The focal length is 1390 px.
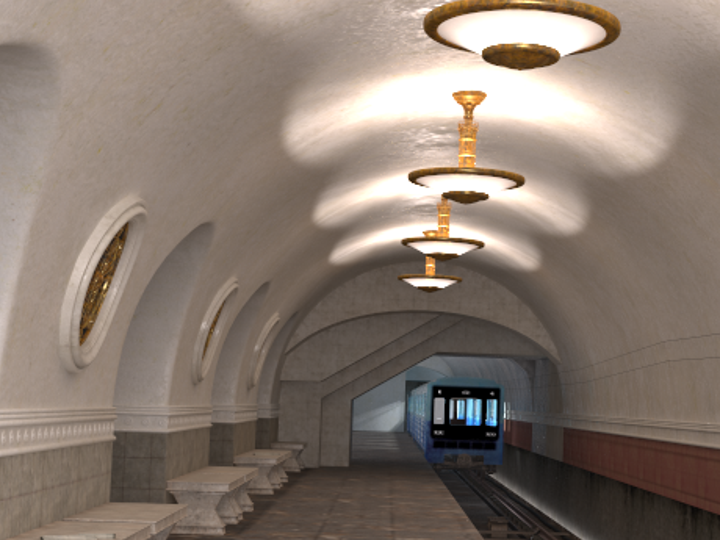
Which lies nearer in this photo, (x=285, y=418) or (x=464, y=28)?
(x=464, y=28)

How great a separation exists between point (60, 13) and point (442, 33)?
1.97 metres

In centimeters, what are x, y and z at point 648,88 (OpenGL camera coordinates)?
(216, 136, -1030)

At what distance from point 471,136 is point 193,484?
176 inches

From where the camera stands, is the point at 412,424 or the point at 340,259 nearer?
the point at 340,259

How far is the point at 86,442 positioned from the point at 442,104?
14.8 ft

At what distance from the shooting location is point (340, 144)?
43.1 feet

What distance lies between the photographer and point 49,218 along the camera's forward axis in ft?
25.5

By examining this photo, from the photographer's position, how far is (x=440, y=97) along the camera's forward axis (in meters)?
12.1

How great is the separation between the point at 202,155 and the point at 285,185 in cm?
345

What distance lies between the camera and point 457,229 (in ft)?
69.1

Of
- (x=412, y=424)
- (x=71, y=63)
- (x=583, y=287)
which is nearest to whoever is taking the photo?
(x=71, y=63)

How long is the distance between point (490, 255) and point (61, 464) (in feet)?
47.9

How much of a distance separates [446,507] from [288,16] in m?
10.6

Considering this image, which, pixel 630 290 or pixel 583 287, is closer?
pixel 630 290

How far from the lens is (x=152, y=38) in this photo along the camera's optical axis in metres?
7.36

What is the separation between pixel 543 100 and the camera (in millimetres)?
11824

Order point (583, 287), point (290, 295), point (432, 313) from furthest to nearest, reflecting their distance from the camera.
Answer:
point (432, 313)
point (290, 295)
point (583, 287)

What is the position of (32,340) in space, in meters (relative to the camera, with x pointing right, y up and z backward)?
(-1.89, -0.41, -8.20)

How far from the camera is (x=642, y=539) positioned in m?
18.7

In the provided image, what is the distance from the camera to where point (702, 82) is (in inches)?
374

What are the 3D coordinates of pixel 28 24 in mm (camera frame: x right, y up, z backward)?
(-1382, 1030, -5971)

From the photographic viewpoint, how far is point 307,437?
2763 centimetres
